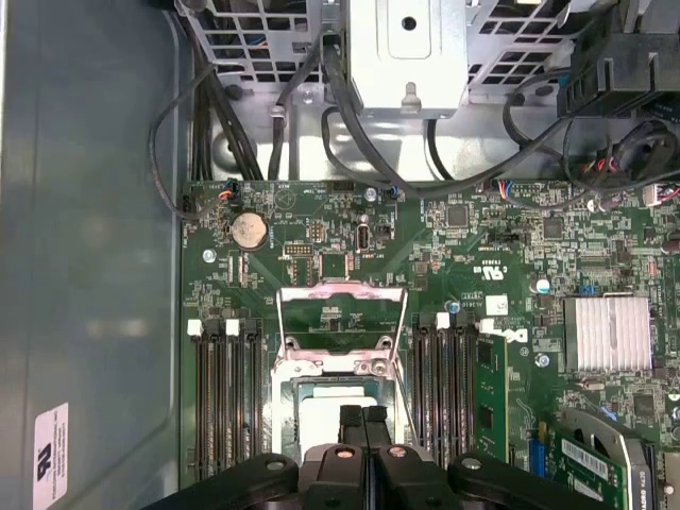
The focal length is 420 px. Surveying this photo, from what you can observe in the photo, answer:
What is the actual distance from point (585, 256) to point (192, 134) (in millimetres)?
252

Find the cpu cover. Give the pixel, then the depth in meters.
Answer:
[342,289], 0.239 meters

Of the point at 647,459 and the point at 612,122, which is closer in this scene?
the point at 647,459

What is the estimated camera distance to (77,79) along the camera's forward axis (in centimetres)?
13.8

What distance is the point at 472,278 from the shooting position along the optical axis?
24.9 cm

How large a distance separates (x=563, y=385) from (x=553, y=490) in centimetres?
17.7

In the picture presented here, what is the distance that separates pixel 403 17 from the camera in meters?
0.172

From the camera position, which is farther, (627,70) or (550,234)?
(550,234)

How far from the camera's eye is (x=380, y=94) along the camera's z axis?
0.170m

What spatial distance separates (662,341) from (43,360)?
31.0 cm

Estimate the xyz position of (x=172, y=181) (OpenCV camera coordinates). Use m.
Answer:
(-0.093, -0.045, 0.238)

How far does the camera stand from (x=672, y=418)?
248mm

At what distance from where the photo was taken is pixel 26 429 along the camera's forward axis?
11.9cm

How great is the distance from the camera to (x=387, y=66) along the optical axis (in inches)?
6.72

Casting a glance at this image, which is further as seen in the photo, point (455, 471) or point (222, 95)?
point (222, 95)

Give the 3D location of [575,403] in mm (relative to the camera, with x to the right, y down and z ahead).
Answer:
(140, 85, 246)

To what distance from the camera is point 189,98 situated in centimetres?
25.7

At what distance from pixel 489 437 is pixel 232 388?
14.3 centimetres
